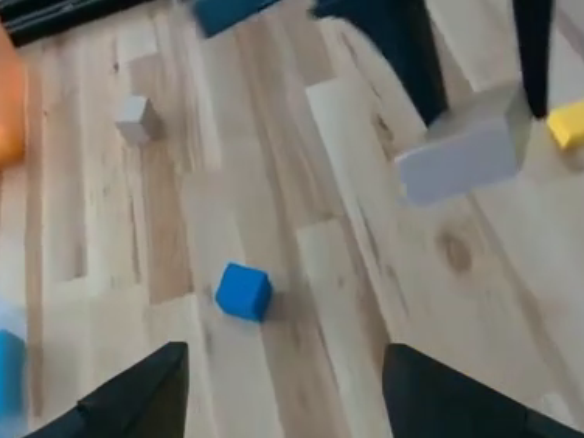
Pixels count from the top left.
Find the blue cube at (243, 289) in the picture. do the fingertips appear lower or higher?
In the picture, the fingertips appear lower than the blue cube at (243, 289).
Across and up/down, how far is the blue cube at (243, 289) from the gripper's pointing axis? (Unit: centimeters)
You'd move 1.5 centimeters to the left and 7.4 centimeters down.
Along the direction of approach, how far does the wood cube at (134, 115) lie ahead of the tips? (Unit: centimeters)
38.4 centimeters.
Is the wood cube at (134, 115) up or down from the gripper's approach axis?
Shift up.
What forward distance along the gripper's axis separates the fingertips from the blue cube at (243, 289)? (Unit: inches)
9.5 inches from the fingertips.
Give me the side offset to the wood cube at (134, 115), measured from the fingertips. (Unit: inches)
About 4.5 inches to the left.
